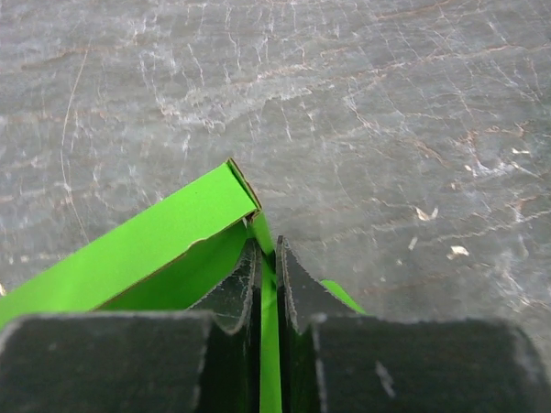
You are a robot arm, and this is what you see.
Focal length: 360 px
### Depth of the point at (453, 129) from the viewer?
215mm

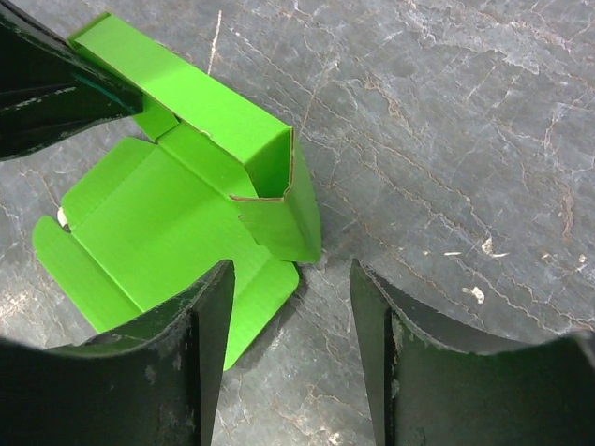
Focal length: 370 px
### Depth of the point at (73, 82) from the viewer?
178mm

